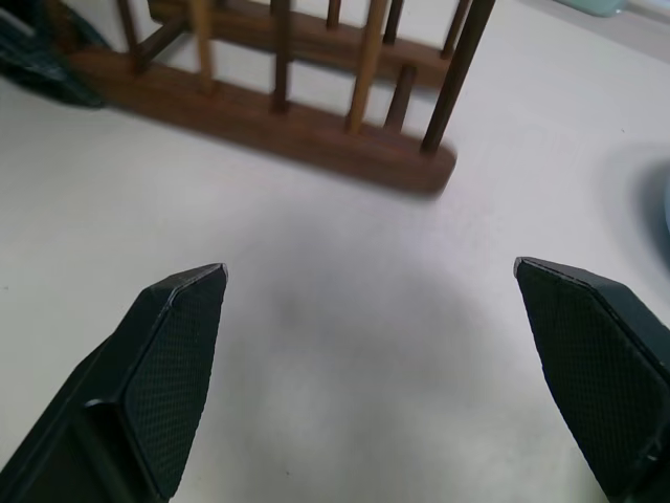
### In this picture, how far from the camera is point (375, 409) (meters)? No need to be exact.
The depth is 0.14 meters.

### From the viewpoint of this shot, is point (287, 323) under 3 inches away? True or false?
False.

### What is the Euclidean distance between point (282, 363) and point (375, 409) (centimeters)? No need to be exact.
About 4 centimeters, straight-line.

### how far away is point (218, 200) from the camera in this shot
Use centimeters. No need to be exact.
It's about 19 centimeters away.

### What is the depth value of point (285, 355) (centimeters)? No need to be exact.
Somewhere near 15 centimeters.

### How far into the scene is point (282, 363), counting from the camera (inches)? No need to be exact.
6 inches or so.

